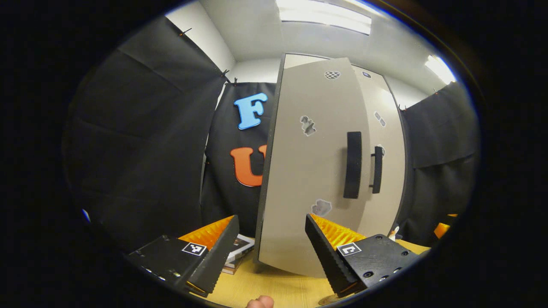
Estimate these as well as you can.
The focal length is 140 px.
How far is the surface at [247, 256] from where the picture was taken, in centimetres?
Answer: It's roughly 40.9 centimetres from the lens.
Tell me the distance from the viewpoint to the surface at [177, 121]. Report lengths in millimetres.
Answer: Roughly 593 millimetres from the viewpoint.
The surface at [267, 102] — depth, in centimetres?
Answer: Close to 89.3 centimetres.
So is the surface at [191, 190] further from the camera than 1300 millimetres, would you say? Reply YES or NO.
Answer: NO
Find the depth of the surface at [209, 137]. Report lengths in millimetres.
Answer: It's roughly 838 millimetres from the lens.
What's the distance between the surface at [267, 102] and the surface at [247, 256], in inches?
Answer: They're about 39.9 inches apart.
